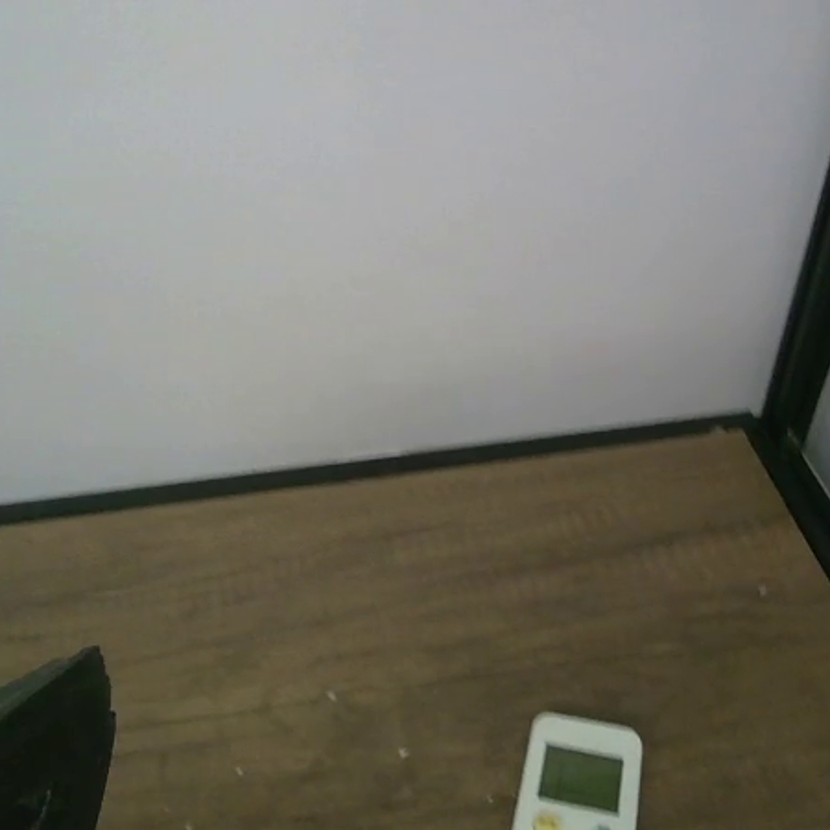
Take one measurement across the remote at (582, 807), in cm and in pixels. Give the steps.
Physical size ≈ 5.5 cm
Endpoints: (519, 797), (638, 817)
Apparent size = √((638 - 519)² + (817 - 797)²) = 121 px
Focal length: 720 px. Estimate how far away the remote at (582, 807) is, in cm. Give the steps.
Distance from the camera = focal length × physical size / apparent size = 720 × 5.5 / 121 = 32.7 cm
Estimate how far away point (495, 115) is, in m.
0.41
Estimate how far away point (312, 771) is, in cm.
37.0
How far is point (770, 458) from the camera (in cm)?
53.6
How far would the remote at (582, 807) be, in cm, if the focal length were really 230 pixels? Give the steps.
Distance from the camera = focal length × physical size / apparent size = 230 × 5.5 / 121 = 10.5 cm
